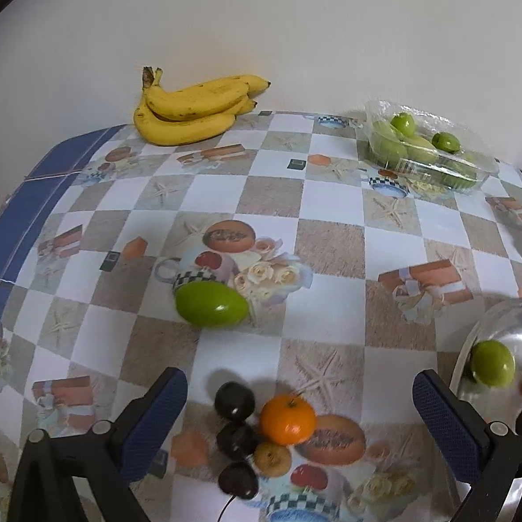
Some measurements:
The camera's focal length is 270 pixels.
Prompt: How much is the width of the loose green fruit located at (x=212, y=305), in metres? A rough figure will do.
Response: To fit around the loose green fruit located at (x=212, y=305), the fingers should spread 0.04 m.

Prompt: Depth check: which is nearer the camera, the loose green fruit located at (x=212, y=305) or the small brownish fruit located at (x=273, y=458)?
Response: The loose green fruit located at (x=212, y=305) and the small brownish fruit located at (x=273, y=458) differ in depth, and the closer of them is the small brownish fruit.

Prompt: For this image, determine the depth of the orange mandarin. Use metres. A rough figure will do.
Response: The distance between the lens and the orange mandarin is 0.16 m.

